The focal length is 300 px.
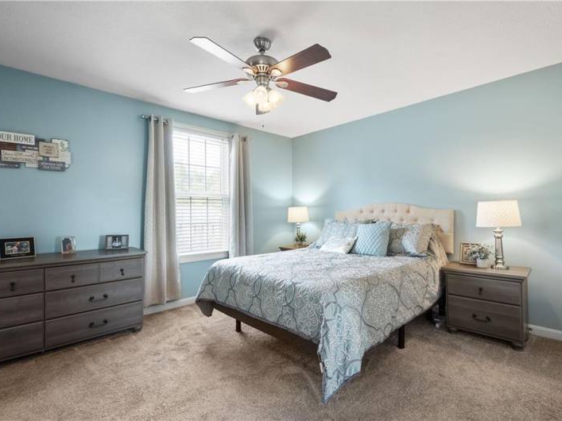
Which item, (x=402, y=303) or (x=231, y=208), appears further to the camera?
(x=231, y=208)

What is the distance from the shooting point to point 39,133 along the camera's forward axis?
3031 mm

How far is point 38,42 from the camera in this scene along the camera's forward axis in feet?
8.04

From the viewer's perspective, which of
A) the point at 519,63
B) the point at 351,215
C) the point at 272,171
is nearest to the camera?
the point at 519,63

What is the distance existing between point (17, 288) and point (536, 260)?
4.65m

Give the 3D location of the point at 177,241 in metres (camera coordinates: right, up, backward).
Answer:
(-1.36, -0.40, -3.97)

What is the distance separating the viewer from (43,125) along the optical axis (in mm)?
3054

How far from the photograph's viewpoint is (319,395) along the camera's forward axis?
6.48ft

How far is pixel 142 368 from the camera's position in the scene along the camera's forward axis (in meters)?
2.41

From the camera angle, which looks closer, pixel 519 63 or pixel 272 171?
pixel 519 63

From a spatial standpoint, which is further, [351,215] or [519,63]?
[351,215]

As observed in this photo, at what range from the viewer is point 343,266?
2616mm

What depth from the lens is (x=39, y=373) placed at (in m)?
2.36

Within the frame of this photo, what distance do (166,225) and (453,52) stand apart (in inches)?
141

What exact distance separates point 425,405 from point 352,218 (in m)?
2.71

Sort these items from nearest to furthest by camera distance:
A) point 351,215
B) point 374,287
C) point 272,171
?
point 374,287
point 351,215
point 272,171

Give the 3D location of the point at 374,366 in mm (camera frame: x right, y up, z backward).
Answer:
(738, -1232, -2299)

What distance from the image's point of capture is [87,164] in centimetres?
332

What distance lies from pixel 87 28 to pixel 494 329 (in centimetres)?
415

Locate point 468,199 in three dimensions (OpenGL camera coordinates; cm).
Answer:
(212, 12, -323)

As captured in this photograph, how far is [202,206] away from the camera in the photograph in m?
4.27

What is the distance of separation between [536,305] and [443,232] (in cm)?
108

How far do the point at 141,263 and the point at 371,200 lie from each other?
3.01 m
